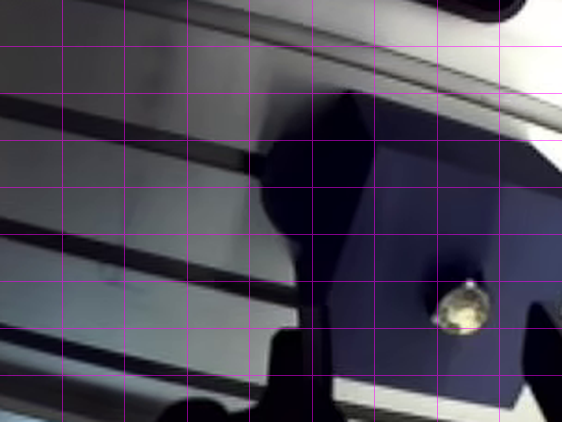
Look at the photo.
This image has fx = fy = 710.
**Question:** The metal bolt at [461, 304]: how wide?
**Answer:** 1.6 cm

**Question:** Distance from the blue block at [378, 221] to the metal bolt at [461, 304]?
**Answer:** 3.4 cm

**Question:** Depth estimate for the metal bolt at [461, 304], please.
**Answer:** 20.0 cm

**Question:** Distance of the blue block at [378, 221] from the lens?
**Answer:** 19.7 cm

